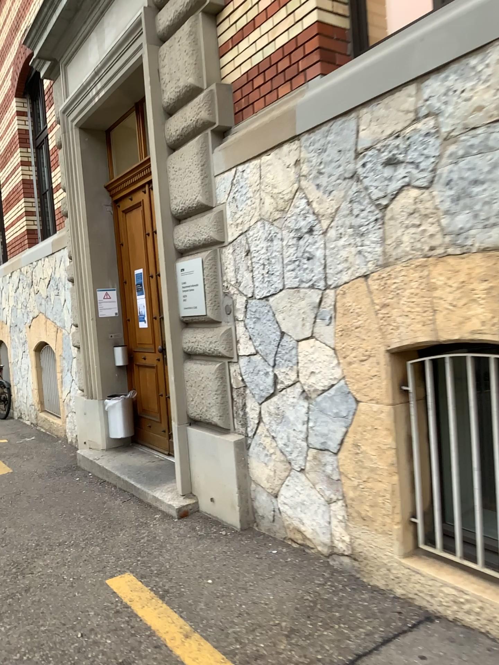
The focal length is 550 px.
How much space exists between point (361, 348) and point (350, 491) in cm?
77

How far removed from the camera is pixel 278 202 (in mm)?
3189

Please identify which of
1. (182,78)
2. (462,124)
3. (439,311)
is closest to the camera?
(462,124)

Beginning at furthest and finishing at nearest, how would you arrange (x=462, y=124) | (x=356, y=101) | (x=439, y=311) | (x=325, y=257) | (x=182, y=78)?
(x=182, y=78), (x=325, y=257), (x=356, y=101), (x=439, y=311), (x=462, y=124)

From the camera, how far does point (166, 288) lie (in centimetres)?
403

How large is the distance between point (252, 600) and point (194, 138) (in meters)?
2.93

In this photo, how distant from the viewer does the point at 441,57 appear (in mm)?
2217

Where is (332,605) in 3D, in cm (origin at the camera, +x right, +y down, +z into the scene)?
(40, 133, 262)

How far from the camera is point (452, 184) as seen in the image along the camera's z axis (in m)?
2.23

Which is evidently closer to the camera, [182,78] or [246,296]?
[246,296]

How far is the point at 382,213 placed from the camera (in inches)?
101

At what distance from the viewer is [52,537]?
3.93 meters

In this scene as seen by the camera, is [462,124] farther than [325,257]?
No

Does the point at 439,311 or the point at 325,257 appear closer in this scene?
the point at 439,311

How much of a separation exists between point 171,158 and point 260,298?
1339mm

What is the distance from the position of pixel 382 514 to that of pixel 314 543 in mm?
614

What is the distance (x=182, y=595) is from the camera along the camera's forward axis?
2.89 meters

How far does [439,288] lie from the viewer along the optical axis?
7.66ft

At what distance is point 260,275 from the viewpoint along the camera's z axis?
3400 millimetres

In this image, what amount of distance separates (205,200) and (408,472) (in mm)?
2209

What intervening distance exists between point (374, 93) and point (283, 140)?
70cm

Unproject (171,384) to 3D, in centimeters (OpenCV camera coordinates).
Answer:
(-59, 45, 422)

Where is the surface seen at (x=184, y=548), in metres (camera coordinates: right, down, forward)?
(-0.40, 1.41, 3.49)
